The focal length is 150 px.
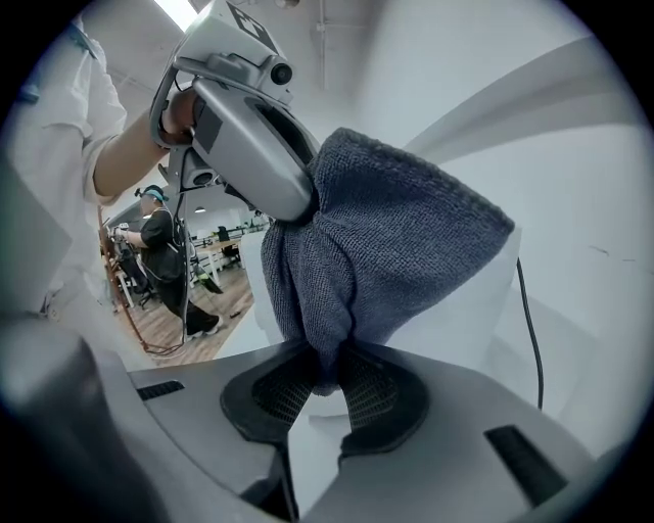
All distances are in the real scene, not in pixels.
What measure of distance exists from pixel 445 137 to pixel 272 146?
1097 millimetres

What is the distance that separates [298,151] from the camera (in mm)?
98

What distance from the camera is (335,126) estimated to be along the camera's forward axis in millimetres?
1839

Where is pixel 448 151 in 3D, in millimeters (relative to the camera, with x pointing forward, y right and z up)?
(618, 676, 619)

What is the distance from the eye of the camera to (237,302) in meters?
1.897

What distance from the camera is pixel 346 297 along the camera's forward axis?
8.3 centimetres

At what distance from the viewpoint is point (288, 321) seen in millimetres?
95

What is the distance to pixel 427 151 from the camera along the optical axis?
0.784 metres

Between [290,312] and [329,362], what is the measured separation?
0.042 m

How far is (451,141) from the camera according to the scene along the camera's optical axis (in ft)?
1.866

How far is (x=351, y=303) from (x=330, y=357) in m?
0.039

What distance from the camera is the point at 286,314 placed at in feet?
0.310

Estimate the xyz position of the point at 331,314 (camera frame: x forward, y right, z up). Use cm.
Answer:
(8.3, 0.2, -2.9)

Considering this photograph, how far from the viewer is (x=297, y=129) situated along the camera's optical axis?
0.305 ft

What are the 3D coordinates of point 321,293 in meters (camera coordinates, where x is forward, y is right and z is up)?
(0.081, -0.003, -0.017)

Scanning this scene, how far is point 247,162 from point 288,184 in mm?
20
